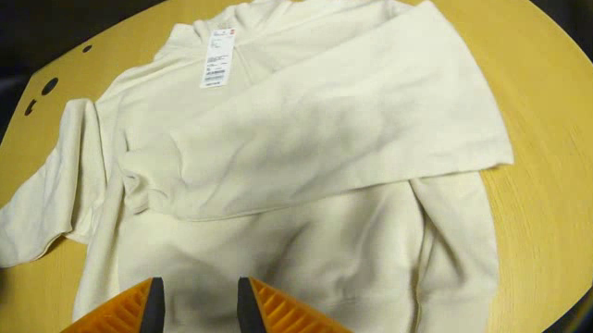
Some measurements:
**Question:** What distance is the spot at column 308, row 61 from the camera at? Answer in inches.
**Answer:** 12.6 inches

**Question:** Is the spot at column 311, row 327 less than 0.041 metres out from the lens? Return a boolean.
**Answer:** false

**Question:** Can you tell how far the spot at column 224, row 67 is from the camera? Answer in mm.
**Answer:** 355 millimetres

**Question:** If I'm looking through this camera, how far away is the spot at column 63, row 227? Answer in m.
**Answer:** 0.264 metres

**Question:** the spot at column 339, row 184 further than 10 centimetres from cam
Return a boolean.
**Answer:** true

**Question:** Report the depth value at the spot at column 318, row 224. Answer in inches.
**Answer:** 9.1 inches

